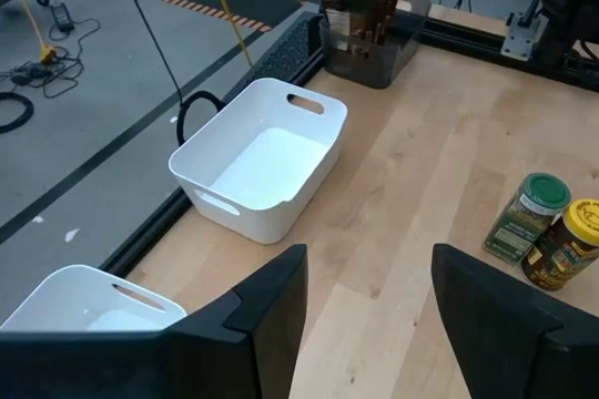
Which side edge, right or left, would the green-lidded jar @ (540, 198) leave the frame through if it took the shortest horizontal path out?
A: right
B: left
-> A
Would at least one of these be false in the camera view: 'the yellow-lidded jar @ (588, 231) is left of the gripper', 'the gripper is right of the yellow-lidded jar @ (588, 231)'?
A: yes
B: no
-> A
